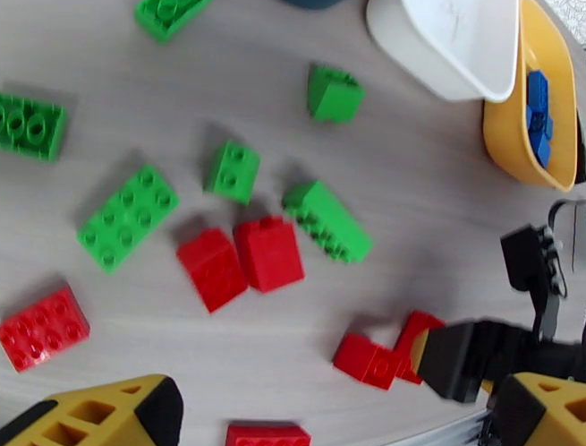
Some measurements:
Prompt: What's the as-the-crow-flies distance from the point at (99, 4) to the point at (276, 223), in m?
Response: The distance is about 0.202 m.

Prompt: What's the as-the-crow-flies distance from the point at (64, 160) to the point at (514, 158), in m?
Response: The distance is about 0.397 m.

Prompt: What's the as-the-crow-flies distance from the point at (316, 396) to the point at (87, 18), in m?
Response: The distance is about 0.334 m.

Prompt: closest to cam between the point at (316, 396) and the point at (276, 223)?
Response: The point at (276, 223) is closer.

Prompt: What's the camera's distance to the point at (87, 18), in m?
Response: About 0.195 m.

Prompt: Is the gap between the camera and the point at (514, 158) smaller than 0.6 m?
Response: yes

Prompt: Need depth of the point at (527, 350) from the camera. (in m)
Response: Maybe 0.215 m.

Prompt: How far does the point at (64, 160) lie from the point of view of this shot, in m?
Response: I'd say 0.198 m.

